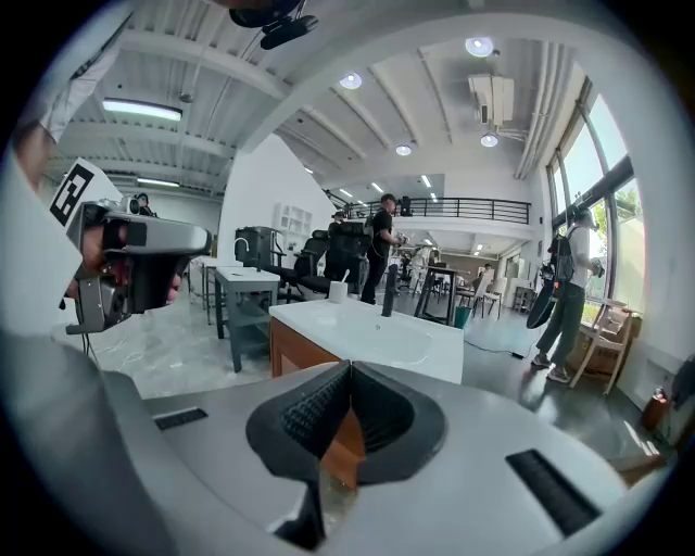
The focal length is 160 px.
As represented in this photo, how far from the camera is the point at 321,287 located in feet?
4.973

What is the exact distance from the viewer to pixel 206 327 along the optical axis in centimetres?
167.8

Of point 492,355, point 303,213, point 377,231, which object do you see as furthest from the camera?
point 303,213

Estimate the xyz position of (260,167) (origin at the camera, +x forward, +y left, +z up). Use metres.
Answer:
(2.964, 2.082, 2.502)

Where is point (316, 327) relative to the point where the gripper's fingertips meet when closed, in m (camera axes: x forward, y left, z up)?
(0.386, 0.105, -0.101)

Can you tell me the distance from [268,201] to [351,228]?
271.6 cm

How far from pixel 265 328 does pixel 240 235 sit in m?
1.739

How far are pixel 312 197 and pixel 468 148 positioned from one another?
20.822ft

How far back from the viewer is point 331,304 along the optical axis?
0.758 m

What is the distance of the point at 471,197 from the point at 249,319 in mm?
7361

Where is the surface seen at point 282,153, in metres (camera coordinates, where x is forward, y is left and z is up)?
(3.375, 1.778, 3.199)

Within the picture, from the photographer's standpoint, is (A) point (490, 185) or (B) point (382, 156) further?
(B) point (382, 156)

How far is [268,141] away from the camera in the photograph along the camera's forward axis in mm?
2979

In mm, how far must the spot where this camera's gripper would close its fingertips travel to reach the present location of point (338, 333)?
385

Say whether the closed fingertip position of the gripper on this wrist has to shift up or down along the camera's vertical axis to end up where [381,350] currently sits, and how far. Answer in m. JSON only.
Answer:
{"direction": "down", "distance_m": 0.139}

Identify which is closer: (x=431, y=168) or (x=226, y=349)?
(x=226, y=349)

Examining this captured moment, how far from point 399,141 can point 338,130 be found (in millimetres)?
2686

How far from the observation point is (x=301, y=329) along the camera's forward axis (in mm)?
484

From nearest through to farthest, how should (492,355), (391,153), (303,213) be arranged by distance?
(492,355) < (303,213) < (391,153)

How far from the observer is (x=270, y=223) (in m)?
3.583

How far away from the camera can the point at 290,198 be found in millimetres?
3848

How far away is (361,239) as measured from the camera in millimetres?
1948

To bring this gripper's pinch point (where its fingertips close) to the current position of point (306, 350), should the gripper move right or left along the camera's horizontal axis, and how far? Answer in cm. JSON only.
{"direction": "left", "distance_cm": 13.3}

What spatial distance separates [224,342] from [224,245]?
170.2 cm

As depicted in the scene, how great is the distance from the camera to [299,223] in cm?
416.7

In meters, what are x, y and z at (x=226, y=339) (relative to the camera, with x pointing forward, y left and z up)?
(1.560, 1.474, -0.715)

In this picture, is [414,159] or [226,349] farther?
[414,159]
